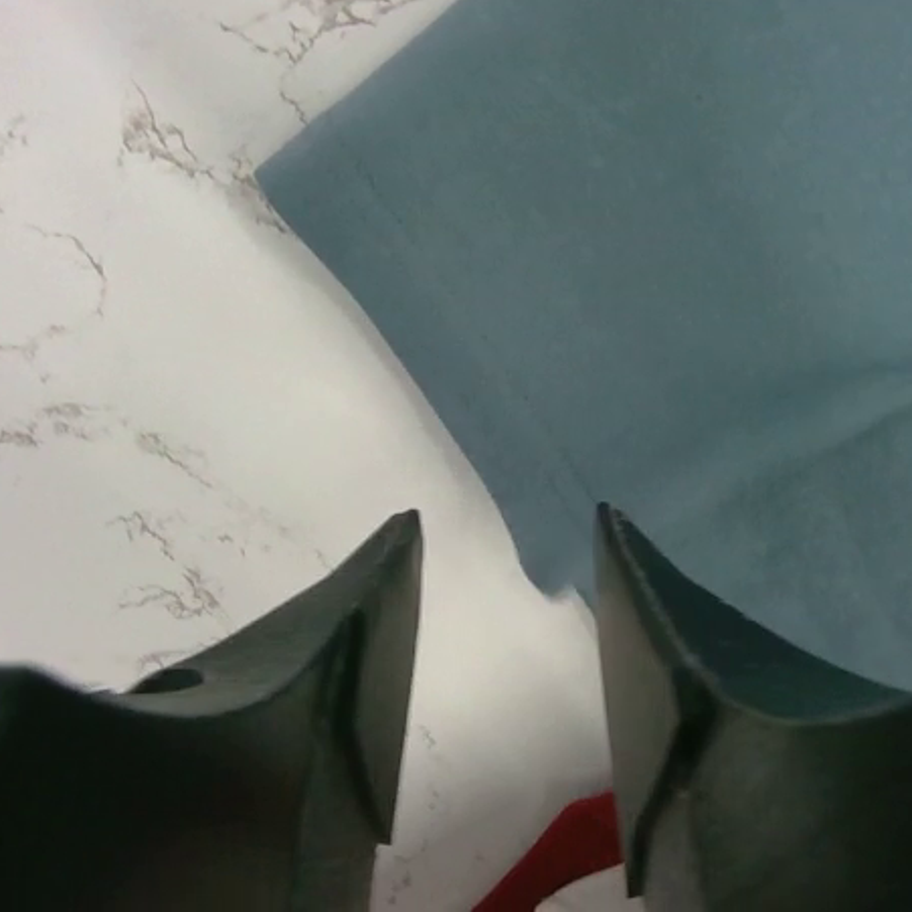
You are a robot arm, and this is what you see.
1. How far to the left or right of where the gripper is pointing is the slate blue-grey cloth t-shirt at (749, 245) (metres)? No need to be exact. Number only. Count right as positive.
+0.06
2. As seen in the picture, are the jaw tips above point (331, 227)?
no
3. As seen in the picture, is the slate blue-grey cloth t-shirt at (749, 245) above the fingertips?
yes
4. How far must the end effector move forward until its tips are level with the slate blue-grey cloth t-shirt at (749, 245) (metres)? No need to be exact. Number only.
0.07
